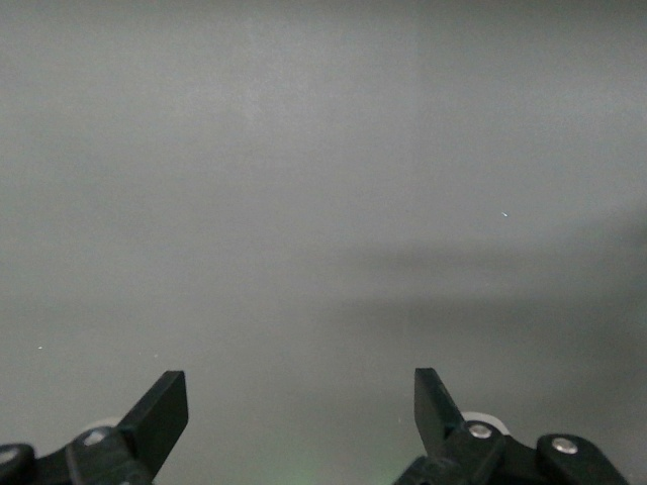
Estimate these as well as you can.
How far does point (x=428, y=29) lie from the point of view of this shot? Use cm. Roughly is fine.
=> 48cm.
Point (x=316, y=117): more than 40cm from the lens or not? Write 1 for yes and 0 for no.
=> 1
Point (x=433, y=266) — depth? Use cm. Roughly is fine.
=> 54cm.
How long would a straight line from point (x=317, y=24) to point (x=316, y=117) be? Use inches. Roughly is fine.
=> 4in.
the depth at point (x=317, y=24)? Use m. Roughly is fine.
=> 0.48m.
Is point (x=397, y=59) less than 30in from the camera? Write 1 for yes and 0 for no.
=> 1
